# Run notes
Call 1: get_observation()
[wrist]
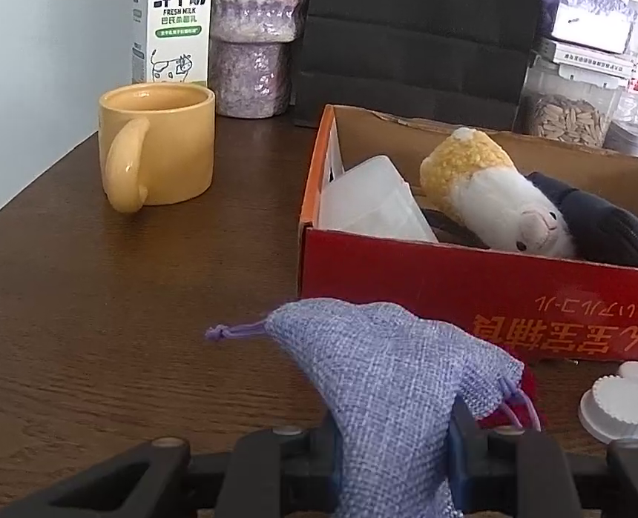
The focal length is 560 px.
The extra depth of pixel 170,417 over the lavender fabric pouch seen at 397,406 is 11.8 cm.
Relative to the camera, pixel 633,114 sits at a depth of 63.3 cm.
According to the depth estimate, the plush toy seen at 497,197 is 31.9 cm from the camera.
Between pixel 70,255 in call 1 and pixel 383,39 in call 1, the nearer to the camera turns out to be pixel 70,255 in call 1.
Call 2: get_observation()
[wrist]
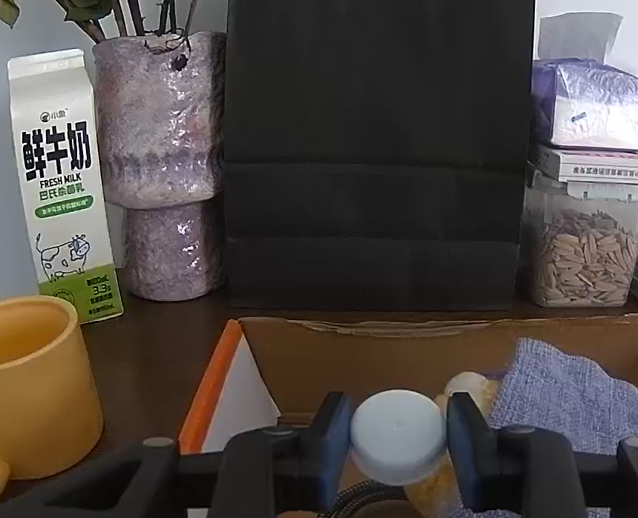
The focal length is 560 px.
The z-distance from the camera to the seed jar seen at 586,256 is 44.8 cm.
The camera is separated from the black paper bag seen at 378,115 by 43.6 cm.
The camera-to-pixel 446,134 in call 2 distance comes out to 43.2 cm.
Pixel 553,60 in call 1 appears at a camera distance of 52.4 cm.
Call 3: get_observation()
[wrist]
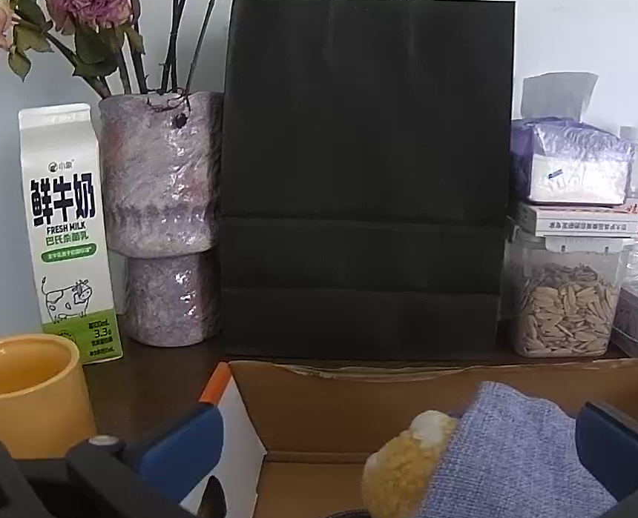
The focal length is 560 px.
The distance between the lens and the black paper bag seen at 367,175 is 47.1 cm.
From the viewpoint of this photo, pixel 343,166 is 47.3 cm away.
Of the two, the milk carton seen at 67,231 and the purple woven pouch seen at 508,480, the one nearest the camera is the purple woven pouch.
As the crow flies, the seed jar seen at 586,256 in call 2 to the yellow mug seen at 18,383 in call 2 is 44.3 cm.
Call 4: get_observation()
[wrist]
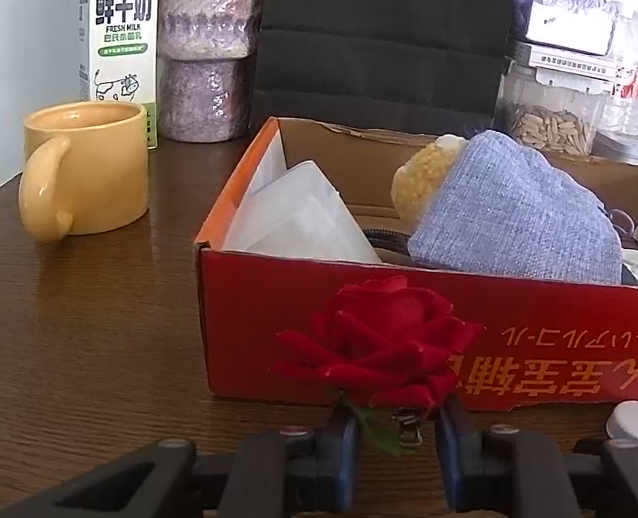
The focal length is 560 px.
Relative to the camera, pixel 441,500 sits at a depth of 18.6 cm.
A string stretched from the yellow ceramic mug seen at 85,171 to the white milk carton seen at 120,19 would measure 22.3 cm.
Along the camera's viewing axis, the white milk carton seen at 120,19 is 48.0 cm out.
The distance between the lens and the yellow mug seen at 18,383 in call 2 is 25.4 cm.
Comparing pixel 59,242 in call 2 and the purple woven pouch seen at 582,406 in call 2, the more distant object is pixel 59,242 in call 2.
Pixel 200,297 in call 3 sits 52.8 cm from the camera.
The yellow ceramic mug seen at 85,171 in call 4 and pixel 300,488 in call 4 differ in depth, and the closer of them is pixel 300,488 in call 4.
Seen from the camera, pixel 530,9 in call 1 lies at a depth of 53.1 cm.
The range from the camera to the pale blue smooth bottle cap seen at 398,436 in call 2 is 11.9 cm.
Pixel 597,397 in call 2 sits 20.4 cm from the camera.
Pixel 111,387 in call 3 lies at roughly 44.5 cm from the camera.
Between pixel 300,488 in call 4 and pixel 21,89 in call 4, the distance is 77.4 cm.
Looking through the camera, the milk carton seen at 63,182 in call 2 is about 41.8 cm away.
